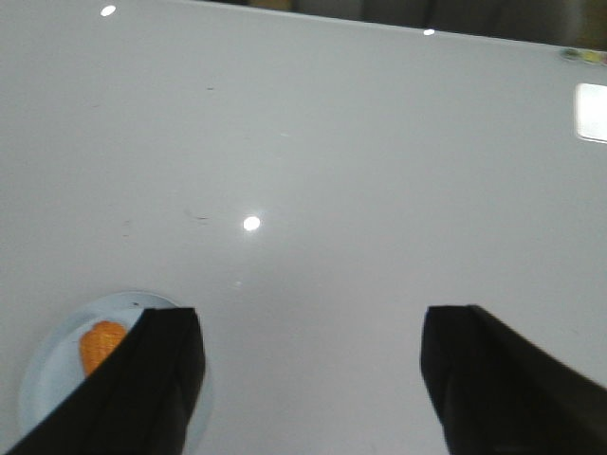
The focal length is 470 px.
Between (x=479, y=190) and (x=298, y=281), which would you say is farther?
(x=479, y=190)

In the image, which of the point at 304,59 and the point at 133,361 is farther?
the point at 304,59

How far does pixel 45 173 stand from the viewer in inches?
24.04

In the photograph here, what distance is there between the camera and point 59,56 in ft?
2.34

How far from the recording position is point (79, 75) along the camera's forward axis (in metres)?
0.69

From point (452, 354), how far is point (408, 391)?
16.46 inches

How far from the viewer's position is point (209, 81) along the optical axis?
2.245 ft

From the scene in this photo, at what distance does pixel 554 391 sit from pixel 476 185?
0.55 meters

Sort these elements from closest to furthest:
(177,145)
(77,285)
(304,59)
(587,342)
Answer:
1. (587,342)
2. (77,285)
3. (177,145)
4. (304,59)

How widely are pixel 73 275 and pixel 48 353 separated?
0.09 m

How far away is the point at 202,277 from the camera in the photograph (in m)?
0.54

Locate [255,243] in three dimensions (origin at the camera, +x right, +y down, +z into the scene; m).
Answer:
(-0.054, 0.032, 0.558)

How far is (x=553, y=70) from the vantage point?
2.247 ft

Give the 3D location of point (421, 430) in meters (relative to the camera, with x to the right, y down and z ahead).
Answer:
(0.118, 0.208, 0.457)

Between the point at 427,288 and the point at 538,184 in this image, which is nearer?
the point at 427,288

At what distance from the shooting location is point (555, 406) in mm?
72

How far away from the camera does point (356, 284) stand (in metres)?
0.53

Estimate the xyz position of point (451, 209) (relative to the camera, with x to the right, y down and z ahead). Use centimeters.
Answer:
(18.7, -0.8, 57.7)

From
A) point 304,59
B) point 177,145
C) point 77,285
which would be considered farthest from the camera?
point 304,59

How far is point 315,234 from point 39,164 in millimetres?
376

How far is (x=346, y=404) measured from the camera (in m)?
0.47

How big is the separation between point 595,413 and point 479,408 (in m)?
0.02

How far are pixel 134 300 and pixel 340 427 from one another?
256 millimetres
